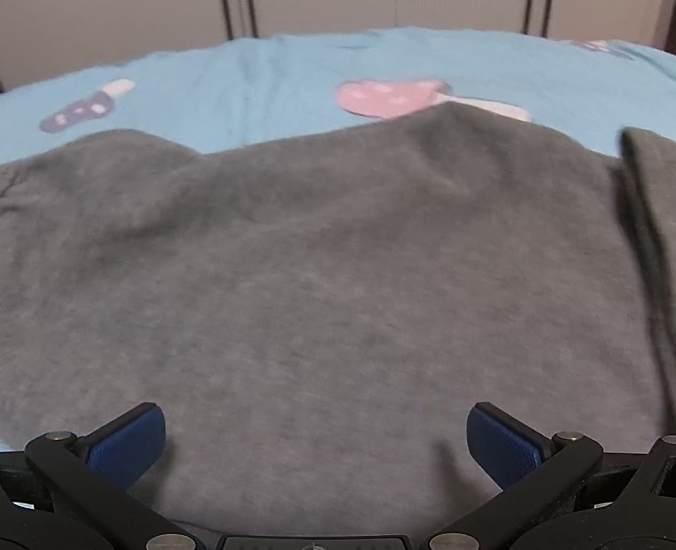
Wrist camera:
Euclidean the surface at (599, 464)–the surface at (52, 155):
30 centimeters
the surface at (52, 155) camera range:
25 centimeters
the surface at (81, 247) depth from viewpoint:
23 centimeters
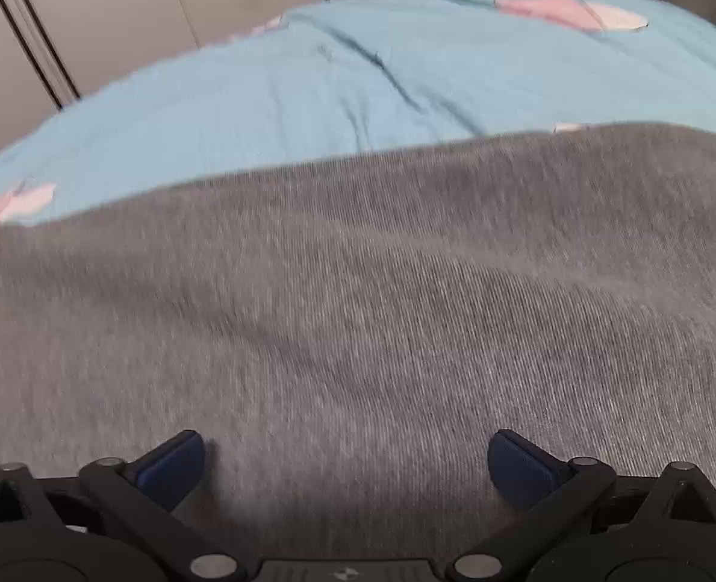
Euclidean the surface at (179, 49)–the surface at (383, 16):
92 centimeters
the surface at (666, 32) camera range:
34 centimeters
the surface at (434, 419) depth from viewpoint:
14 centimeters
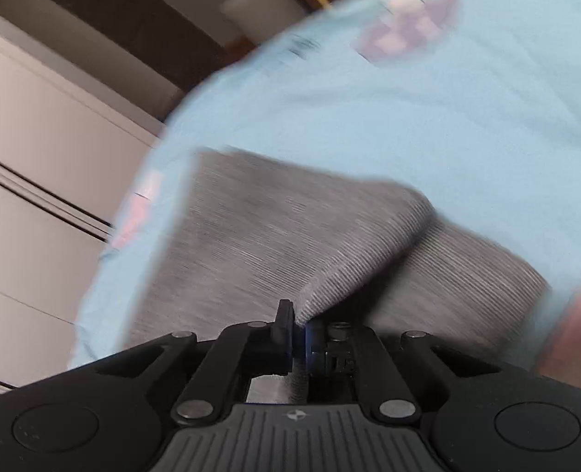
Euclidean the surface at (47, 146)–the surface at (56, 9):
230 centimeters
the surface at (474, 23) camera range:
16 centimeters
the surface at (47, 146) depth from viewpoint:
105 centimeters
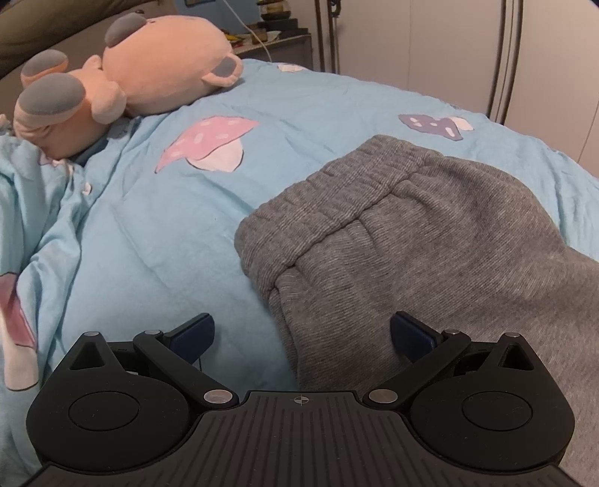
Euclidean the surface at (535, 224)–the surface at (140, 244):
29 centimeters
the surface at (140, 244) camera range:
21 centimeters
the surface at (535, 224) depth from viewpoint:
13 centimeters
